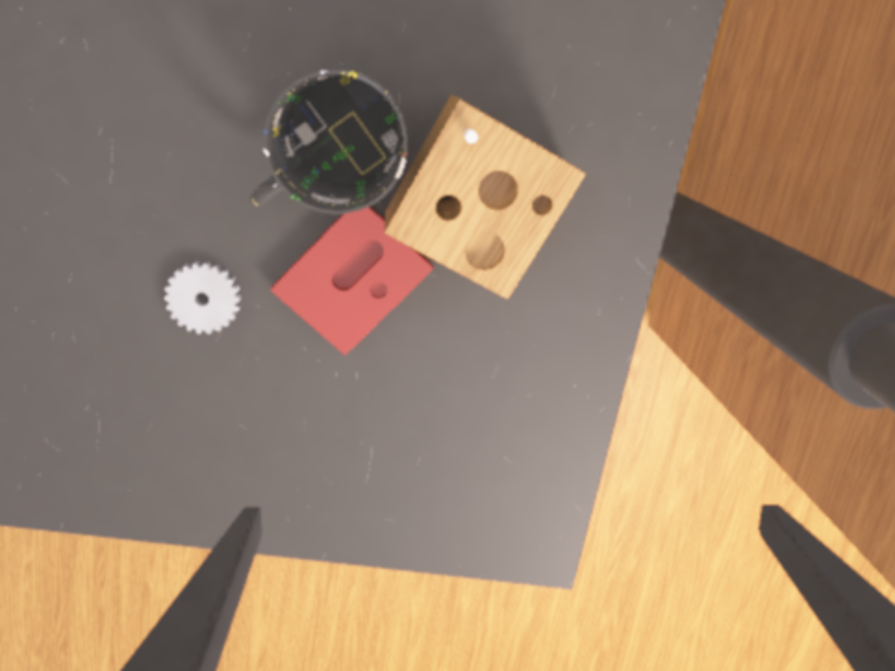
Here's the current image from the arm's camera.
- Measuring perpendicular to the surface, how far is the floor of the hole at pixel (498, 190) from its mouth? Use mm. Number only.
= 17
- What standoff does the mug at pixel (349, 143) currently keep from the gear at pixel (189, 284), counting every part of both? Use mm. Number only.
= 77
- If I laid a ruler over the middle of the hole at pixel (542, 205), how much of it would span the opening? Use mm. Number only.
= 14
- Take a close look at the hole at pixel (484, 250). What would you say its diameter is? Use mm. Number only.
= 27
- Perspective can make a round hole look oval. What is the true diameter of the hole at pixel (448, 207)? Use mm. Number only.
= 18
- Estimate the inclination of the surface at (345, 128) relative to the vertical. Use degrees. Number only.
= 90
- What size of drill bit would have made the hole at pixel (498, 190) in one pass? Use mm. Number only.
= 26
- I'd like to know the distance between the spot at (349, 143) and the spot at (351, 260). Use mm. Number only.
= 88
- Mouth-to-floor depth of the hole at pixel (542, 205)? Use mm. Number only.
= 14
